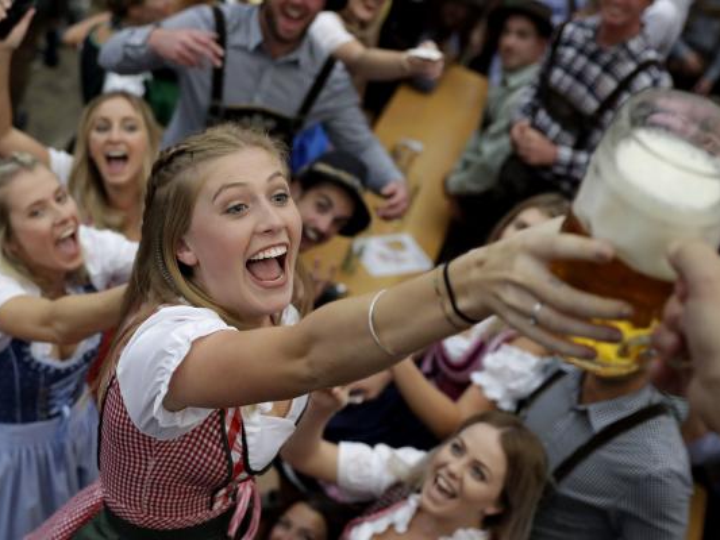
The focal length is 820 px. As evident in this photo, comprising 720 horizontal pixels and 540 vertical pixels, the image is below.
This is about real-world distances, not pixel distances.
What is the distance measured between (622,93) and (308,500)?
1.96m

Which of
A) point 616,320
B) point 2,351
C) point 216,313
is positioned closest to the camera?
point 616,320

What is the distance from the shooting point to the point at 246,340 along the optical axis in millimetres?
960

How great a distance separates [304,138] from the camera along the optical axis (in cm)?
327

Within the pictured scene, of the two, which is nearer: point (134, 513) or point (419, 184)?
point (134, 513)

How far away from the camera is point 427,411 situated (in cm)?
231

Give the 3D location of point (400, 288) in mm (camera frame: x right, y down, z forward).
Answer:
(44, 20, 889)

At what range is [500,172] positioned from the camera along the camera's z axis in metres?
3.56

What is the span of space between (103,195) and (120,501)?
1.39 metres

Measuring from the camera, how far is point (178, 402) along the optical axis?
1.06 meters

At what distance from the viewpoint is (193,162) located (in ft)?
4.28

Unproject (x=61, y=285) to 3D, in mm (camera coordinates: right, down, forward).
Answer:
(-778, 40, 2124)

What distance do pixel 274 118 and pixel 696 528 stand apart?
6.27 ft

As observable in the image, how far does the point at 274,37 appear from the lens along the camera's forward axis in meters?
2.81

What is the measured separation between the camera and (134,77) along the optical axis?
3.37 m

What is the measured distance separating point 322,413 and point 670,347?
1136 millimetres

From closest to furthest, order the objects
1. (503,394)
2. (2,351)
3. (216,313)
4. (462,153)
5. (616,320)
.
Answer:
(616,320) → (216,313) → (2,351) → (503,394) → (462,153)

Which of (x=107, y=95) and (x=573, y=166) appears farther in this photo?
(x=573, y=166)

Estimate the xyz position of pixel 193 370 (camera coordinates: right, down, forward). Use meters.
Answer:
(-0.20, 0.12, 1.00)

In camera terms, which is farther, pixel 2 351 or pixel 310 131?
pixel 310 131

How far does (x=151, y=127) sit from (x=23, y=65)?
1.77 meters

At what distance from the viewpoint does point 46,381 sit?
203 cm

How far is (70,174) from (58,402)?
797 mm
